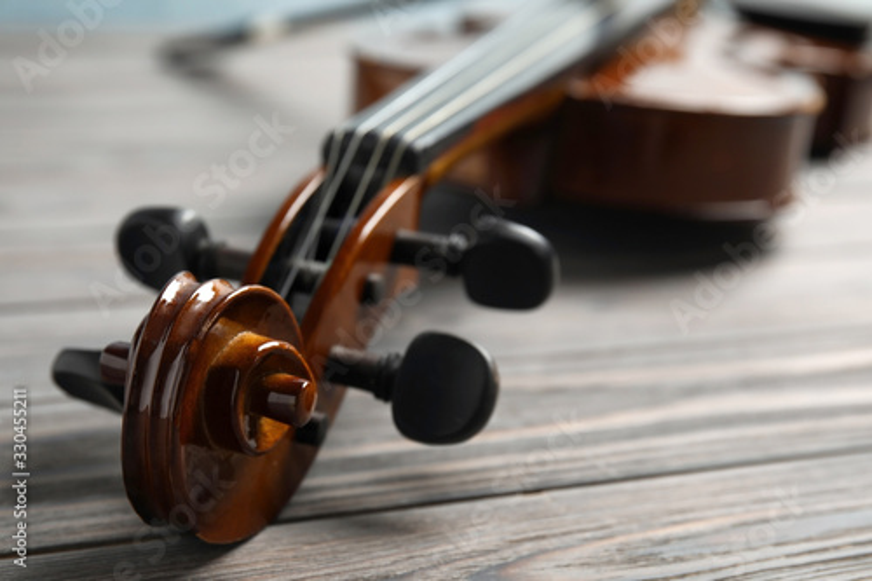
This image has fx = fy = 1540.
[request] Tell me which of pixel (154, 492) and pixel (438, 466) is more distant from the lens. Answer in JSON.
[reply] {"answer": "pixel (438, 466)"}
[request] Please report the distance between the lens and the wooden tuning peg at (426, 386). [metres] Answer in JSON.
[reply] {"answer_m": 0.311}
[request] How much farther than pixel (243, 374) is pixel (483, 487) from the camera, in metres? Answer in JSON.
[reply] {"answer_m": 0.066}
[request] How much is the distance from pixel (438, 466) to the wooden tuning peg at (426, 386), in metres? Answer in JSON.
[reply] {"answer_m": 0.046}
